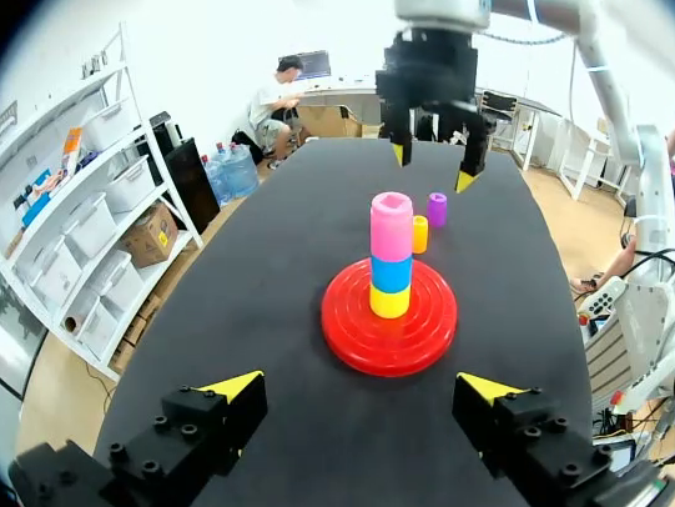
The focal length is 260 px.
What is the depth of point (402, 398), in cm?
26.0
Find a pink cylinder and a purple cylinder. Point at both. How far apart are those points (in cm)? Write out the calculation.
Pink cylinder: pixel (392, 209), depth ≈ 20.8 cm
Purple cylinder: pixel (437, 202), depth ≈ 41.3 cm
Gap in the image plane ≈ 12.6 cm
Depth gap = 41.3 - 20.8 = 20.5 cm
Straight-line distance = sqrt(gap in the image plane^2 + depth gap^2) = sqrt(12.6^2 + 20.5^2) = 24.1 cm
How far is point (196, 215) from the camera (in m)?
1.609
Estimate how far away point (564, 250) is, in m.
1.308
